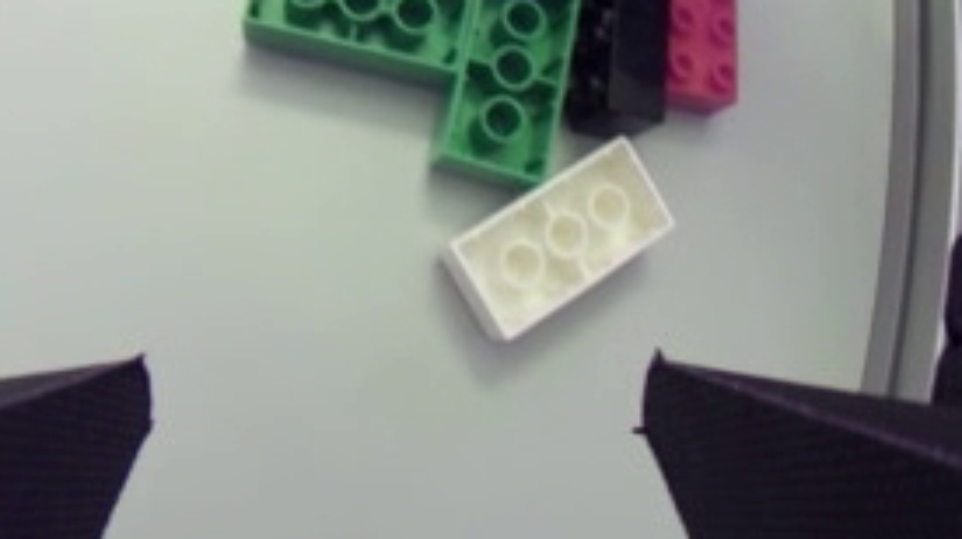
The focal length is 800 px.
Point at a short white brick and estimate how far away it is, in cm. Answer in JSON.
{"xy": [557, 236], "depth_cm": 22.6}
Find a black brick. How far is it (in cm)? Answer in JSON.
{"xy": [620, 26], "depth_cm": 22.6}
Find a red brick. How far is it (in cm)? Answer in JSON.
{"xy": [697, 8], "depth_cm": 24.5}
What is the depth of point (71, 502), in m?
0.083
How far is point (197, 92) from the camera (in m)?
0.236
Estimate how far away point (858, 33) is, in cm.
27.8
